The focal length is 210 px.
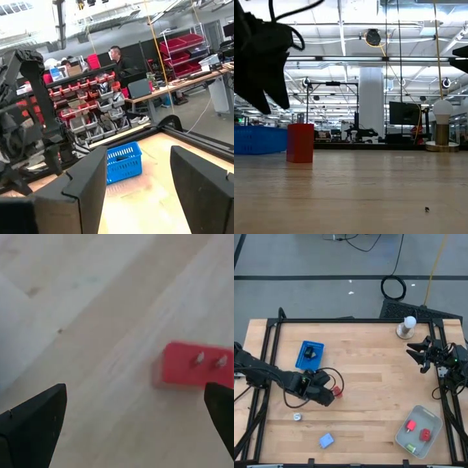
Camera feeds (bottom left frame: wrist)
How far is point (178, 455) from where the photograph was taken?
171 mm

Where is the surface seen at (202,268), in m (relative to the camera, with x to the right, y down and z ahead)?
(0.087, -0.084, 0.216)

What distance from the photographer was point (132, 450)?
0.564ft

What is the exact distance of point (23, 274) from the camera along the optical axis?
0.701ft

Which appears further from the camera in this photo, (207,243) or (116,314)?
(207,243)

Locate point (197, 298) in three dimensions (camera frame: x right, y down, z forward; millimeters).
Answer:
(79, -51, 207)

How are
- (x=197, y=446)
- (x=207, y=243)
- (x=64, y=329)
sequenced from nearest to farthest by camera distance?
(x=197, y=446) → (x=64, y=329) → (x=207, y=243)

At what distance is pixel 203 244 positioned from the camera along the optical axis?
22.3 centimetres

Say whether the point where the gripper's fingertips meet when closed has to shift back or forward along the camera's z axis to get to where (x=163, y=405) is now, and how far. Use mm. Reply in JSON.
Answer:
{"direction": "forward", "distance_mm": 72}

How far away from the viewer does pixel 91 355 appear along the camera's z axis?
19.2cm

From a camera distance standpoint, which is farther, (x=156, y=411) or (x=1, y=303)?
(x=1, y=303)

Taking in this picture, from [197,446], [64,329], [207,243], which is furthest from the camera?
[207,243]

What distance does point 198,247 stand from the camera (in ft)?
0.729

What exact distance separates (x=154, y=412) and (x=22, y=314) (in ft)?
0.501

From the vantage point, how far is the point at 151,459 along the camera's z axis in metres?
0.170

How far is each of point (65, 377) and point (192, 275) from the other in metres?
0.160

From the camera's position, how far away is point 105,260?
21.8 cm

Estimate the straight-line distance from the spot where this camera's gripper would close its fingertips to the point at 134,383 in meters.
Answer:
0.077

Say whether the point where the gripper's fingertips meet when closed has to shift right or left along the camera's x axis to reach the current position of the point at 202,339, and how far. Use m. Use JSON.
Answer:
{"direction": "right", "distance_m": 0.070}

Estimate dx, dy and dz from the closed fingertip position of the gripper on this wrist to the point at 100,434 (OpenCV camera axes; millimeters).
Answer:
(-23, 50, 66)

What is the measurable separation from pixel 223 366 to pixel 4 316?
0.193 m

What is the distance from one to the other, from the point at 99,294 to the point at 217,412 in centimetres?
15.4

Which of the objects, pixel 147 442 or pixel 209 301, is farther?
pixel 209 301

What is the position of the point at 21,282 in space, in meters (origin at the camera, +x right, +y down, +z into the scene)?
(-0.096, -0.069, 0.211)

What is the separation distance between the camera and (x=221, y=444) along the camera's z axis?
6.83 inches

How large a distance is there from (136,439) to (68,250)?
0.198 metres

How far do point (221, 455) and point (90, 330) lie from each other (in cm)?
15.5
